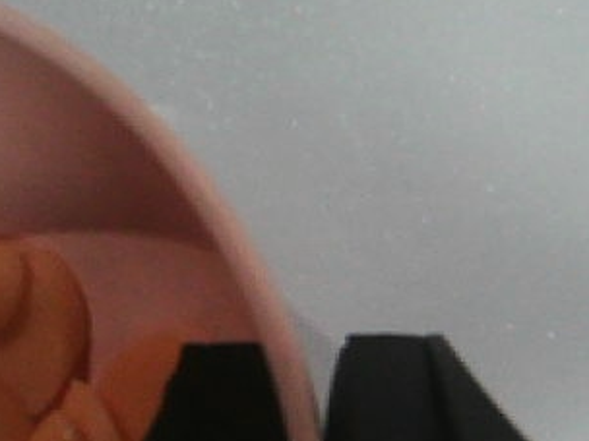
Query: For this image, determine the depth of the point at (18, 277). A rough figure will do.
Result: about 15 centimeters
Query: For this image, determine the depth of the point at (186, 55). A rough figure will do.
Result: about 17 centimeters
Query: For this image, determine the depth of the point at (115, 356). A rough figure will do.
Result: about 16 centimeters
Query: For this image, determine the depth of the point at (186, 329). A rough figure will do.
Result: about 15 centimeters
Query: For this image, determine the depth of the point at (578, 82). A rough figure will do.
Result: about 16 centimeters
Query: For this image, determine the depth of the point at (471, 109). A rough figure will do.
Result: about 17 centimeters
